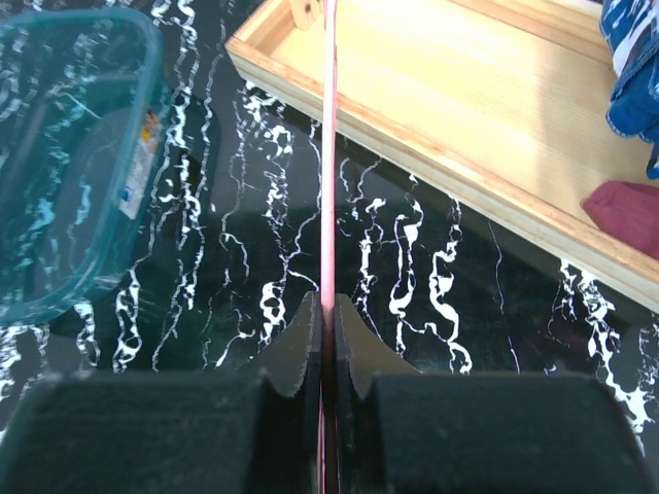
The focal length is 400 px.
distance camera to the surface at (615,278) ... 35.1 centimetres.
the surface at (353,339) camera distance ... 9.9 centimetres.
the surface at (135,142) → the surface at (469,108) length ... 35.3 centimetres.
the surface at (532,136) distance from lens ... 41.9 centimetres.
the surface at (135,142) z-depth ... 40.2 centimetres.
